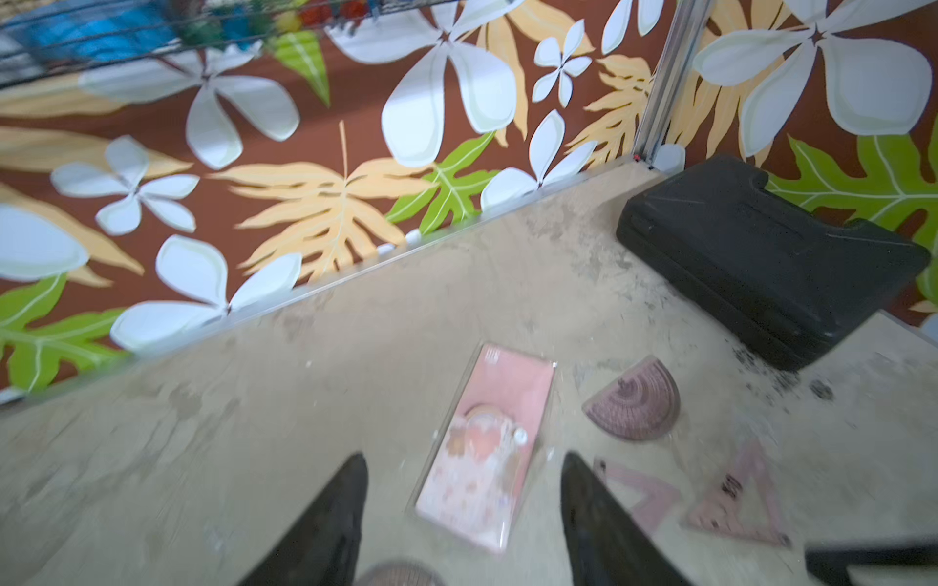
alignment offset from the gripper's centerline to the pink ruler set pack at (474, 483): 0.7 cm to the right, then 18.1 cm down
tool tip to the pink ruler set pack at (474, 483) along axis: 12.0 cm
